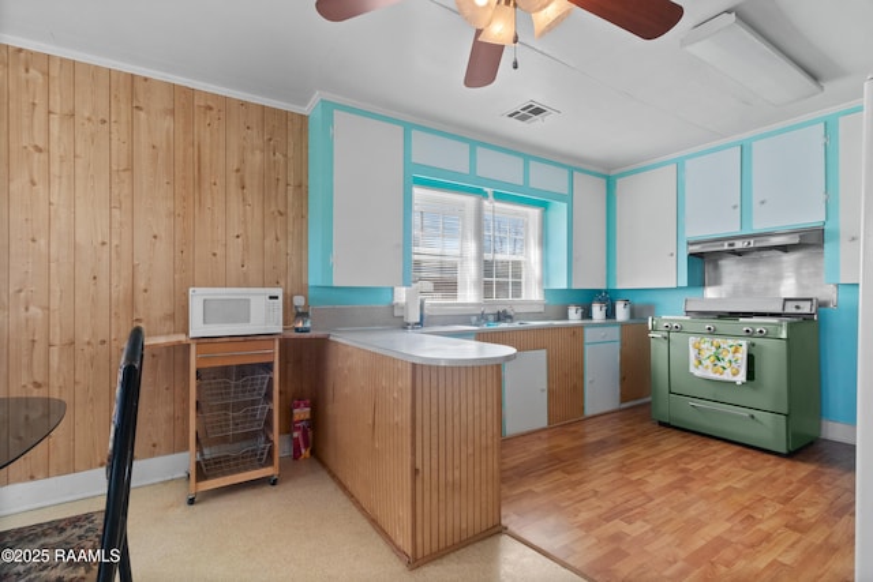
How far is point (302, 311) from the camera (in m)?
2.898
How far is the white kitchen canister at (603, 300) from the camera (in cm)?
481.1
